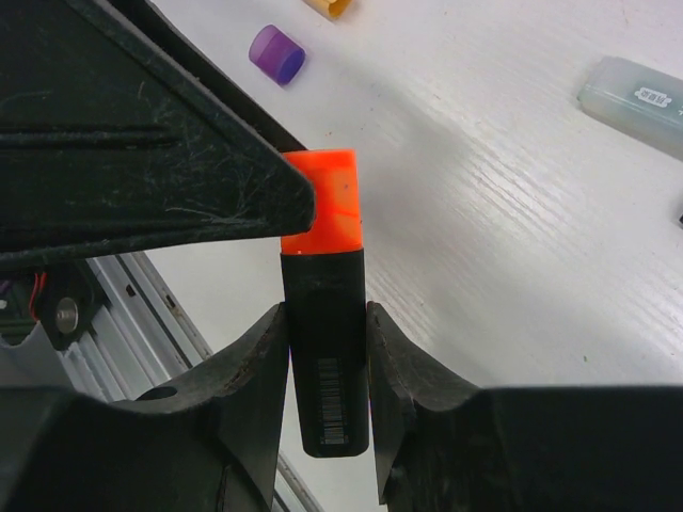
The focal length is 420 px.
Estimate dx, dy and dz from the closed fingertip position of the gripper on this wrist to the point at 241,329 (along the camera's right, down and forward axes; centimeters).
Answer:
(-6.1, 2.7, 12.5)

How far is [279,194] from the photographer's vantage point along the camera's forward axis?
0.10 metres

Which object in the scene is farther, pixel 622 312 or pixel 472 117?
pixel 472 117

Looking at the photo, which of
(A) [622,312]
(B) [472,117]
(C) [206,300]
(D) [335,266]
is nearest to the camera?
(D) [335,266]

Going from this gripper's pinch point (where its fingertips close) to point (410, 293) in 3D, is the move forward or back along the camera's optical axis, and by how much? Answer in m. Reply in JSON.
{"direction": "forward", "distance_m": 0.074}

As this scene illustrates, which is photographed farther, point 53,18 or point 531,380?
point 531,380

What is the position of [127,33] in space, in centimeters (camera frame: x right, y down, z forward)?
(-4.1, -4.3, 7.9)

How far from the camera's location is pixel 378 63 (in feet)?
0.79

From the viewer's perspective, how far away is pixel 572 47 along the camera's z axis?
0.19m

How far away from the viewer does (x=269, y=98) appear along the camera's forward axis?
0.28 metres

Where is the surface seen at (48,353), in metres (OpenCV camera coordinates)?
(-0.261, 0.084, 0.368)

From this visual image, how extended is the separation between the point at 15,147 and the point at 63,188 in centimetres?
1.1

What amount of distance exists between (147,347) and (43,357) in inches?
5.38

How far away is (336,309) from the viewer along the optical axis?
5.30 inches

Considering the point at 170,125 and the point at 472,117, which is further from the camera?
the point at 472,117

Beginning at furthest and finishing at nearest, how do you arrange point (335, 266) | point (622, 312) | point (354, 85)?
point (354, 85) → point (622, 312) → point (335, 266)

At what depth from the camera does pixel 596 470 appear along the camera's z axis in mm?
30

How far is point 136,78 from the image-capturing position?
0.08 m

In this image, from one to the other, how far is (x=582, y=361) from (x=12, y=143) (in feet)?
0.69

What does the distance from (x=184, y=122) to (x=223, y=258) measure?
205mm

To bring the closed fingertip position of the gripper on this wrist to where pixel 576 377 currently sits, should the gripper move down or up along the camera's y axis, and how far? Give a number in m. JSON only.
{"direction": "down", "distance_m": 0.033}

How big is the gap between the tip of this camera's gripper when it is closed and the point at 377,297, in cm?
8.6

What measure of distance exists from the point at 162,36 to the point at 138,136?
0.06 metres

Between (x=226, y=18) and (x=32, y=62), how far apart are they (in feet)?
0.86

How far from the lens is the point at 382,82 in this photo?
0.24 metres

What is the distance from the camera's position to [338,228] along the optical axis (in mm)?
133

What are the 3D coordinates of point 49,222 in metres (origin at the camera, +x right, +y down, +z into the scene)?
(-0.063, -0.008, 0.089)
